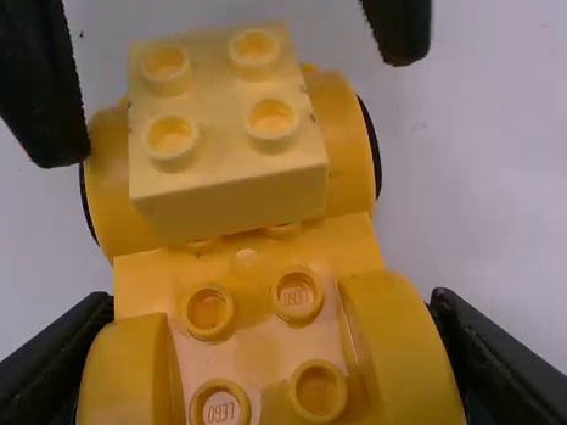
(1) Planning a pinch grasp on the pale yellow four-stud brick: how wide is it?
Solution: About 32 millimeters.
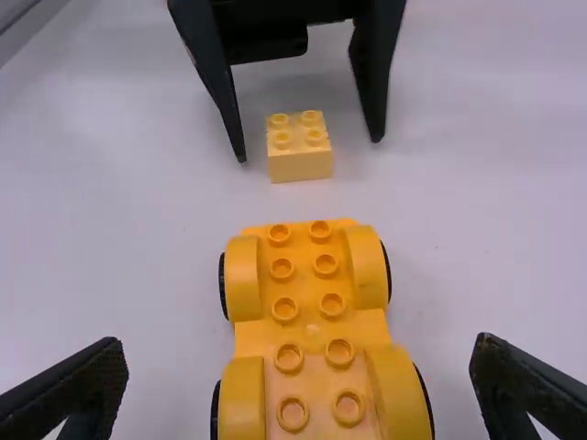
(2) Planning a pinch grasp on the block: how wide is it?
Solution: About 32 millimeters.
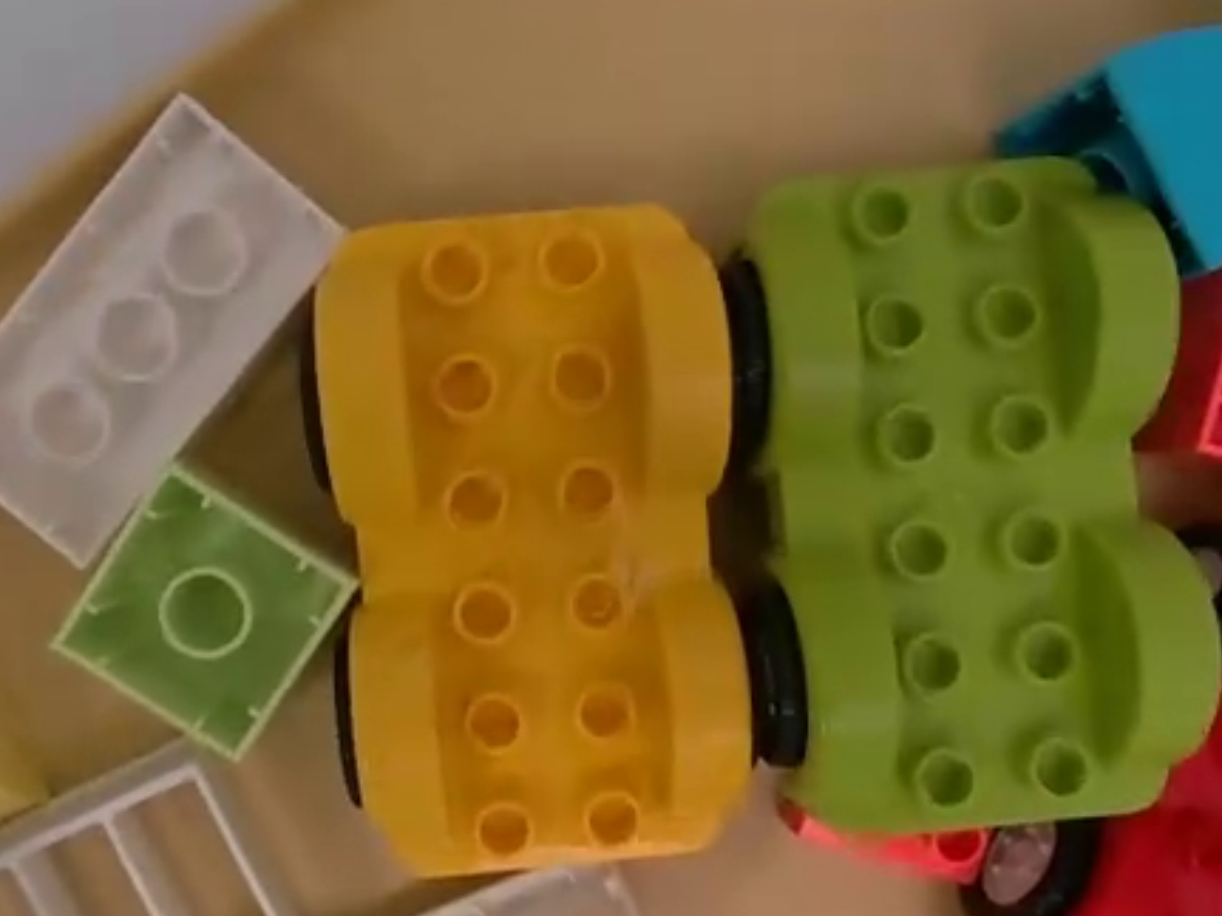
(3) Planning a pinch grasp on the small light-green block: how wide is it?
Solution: About 33 millimeters.
